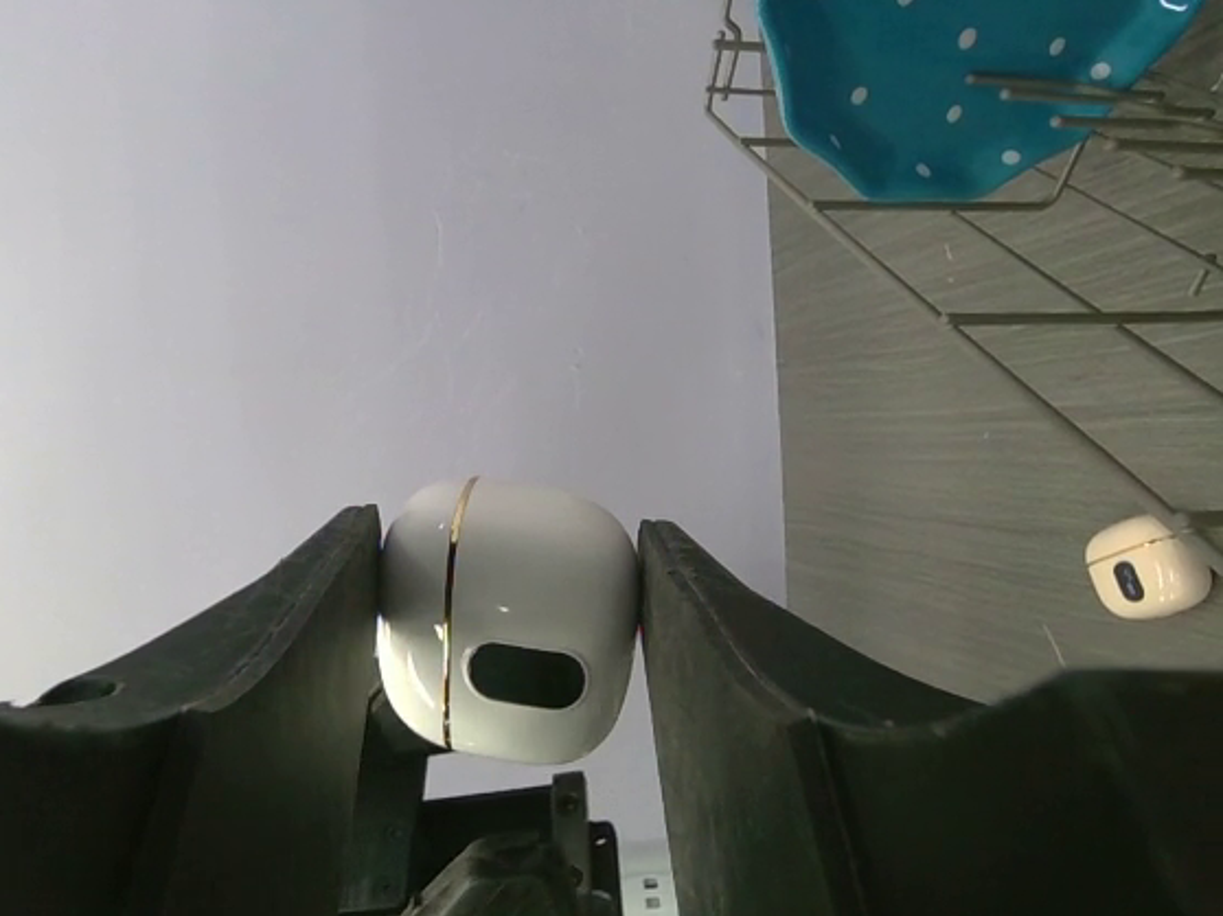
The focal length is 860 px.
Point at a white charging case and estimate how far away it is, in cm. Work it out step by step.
Pixel: (1147, 577)
Edge pixels: (1132, 520), (1164, 614)
Apparent size = √((1164 − 1132)² + (614 − 520)²) = 99 px
Actual size ≈ 4.3 cm
Depth = focal length × actual size / apparent size = 860 × 4.3 / 99 = 37.4 cm
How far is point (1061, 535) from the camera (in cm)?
45.8
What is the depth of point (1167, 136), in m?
0.39
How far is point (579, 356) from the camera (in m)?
0.82
